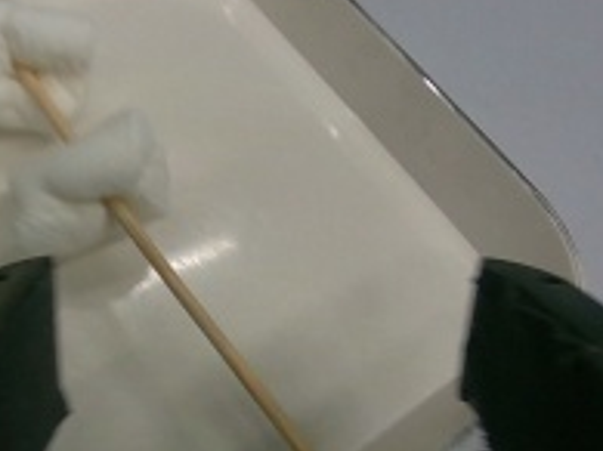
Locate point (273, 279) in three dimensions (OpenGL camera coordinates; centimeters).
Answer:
(-0.6, -1.1, -14.1)

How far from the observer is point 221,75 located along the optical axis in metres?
0.170

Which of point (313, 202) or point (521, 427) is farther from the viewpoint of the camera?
point (313, 202)

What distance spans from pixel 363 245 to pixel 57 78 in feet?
0.244

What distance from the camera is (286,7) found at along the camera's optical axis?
0.182 meters

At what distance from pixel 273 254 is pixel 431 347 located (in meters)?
0.038

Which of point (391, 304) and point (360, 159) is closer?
point (391, 304)

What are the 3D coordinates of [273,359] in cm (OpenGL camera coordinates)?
(-0.6, -2.6, -13.0)

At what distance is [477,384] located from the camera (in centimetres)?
9.6

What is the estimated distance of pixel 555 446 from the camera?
7.8 centimetres

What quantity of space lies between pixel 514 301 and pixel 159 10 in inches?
4.96

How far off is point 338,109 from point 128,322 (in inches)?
3.23

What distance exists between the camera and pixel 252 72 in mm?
174

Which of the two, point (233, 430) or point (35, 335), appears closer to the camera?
point (35, 335)

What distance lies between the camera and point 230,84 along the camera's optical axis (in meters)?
0.169

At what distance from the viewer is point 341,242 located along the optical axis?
153mm

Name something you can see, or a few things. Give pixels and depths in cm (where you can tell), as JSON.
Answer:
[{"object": "wooden skewer", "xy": [227, 344]}, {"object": "shallow white tray", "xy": [412, 143], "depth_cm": 16.8}]

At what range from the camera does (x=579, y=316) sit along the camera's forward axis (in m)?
0.081
